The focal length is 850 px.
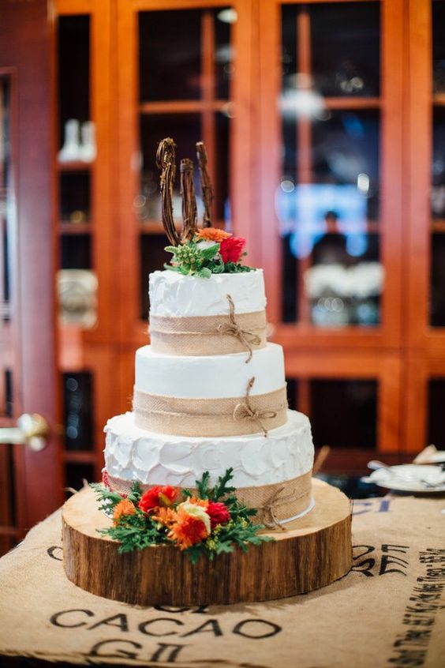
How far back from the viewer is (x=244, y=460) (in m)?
1.32

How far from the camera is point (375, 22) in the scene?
122 inches

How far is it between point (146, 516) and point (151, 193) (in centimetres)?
219

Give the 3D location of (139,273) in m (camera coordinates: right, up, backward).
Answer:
(-0.32, 0.23, -3.27)

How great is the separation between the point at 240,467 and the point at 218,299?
268 millimetres

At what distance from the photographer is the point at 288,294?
3.23m

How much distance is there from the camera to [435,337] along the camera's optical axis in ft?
10.2

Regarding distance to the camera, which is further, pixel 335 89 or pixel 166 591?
pixel 335 89

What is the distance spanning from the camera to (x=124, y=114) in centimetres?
321

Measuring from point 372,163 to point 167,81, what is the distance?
2.82 ft

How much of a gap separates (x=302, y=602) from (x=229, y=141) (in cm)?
230

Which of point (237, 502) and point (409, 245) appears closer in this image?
point (237, 502)

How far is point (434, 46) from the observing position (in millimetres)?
3066

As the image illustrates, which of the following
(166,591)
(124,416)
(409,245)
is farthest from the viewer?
(409,245)

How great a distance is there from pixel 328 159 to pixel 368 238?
0.35 m

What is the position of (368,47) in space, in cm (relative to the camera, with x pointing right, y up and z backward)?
(54, 106, -315)

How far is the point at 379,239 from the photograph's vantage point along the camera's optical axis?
10.4ft

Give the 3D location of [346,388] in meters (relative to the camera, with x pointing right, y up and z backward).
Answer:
(0.48, -0.21, -3.25)

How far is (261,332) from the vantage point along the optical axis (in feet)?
4.69

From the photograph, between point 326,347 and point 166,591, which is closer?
point 166,591

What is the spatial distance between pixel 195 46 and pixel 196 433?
2272 mm

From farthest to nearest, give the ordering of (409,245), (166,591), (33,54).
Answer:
(409,245)
(33,54)
(166,591)

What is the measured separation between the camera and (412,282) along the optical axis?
312cm
